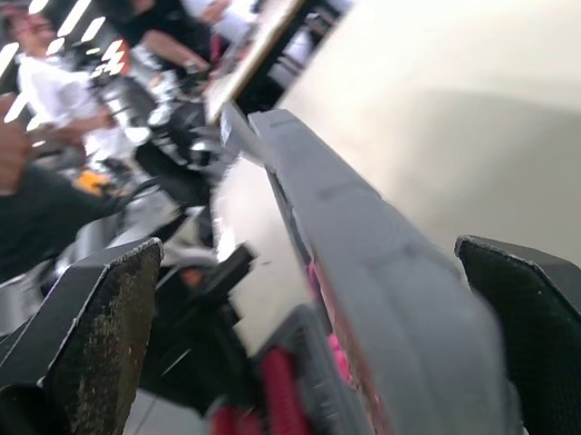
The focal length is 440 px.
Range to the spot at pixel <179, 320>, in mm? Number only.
257

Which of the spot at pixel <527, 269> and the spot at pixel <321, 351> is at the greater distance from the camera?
spot at pixel <321, 351>

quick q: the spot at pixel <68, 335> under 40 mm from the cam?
No.

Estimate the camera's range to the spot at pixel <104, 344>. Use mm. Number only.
65

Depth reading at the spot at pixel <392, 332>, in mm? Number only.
61

